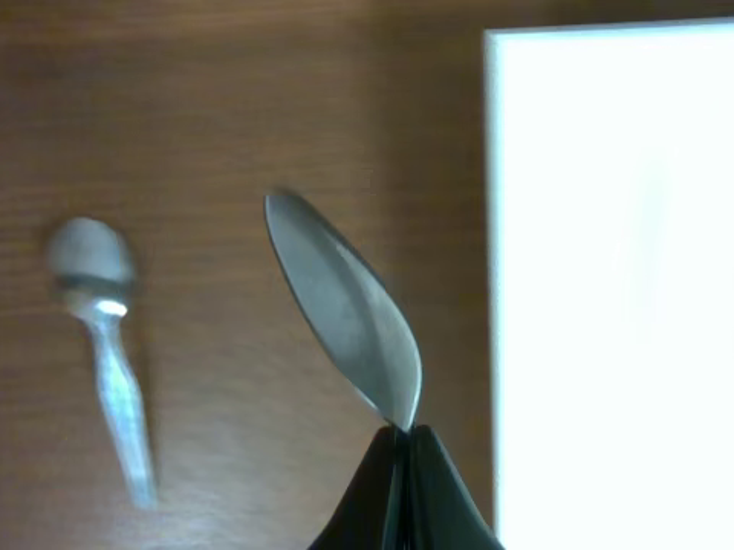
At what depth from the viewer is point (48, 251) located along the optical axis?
0.219m

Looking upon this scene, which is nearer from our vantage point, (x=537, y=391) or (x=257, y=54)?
(x=257, y=54)

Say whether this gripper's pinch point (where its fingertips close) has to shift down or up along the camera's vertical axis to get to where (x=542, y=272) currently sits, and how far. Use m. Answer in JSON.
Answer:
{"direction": "up", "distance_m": 0.035}

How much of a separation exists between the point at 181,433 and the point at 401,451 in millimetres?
184

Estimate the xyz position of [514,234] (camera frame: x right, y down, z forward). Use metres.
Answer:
(0.061, -0.017, 0.202)

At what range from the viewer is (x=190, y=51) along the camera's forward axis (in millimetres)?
201

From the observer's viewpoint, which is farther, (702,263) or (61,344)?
(61,344)

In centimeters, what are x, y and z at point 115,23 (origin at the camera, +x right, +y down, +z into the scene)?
(-9.7, -9.8, 20.1)

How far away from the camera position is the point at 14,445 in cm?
24.5

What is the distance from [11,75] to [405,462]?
0.223 meters

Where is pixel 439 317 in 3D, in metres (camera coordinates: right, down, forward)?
(0.032, 0.018, 0.213)

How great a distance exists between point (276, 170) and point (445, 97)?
0.242 ft

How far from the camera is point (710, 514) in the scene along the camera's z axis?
0.728 ft

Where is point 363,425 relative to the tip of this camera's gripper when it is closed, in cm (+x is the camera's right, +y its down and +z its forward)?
(-0.9, 3.5, 13.5)

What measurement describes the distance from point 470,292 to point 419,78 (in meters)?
0.089

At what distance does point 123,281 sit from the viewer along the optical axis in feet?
0.705

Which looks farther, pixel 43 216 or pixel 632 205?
pixel 43 216

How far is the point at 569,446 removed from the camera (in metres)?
0.225

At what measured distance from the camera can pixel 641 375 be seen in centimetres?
21.3

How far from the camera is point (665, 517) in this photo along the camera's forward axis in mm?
224

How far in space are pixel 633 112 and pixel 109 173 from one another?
211mm

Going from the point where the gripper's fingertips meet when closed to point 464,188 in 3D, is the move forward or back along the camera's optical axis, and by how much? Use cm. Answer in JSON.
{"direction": "forward", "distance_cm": 10.5}

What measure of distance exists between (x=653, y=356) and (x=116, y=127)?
0.246 m

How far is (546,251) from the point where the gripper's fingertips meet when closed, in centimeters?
13.5

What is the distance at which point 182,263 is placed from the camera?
0.708ft
